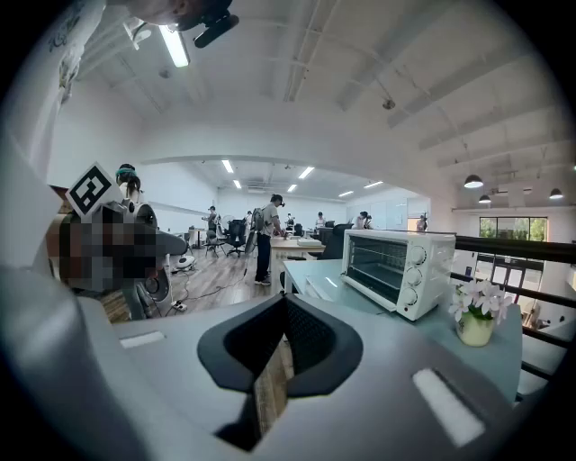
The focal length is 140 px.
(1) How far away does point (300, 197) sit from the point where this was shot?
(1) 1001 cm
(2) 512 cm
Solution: 2
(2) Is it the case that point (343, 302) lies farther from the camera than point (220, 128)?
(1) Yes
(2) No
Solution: 2
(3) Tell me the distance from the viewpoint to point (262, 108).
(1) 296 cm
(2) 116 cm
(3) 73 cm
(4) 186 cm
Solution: 4
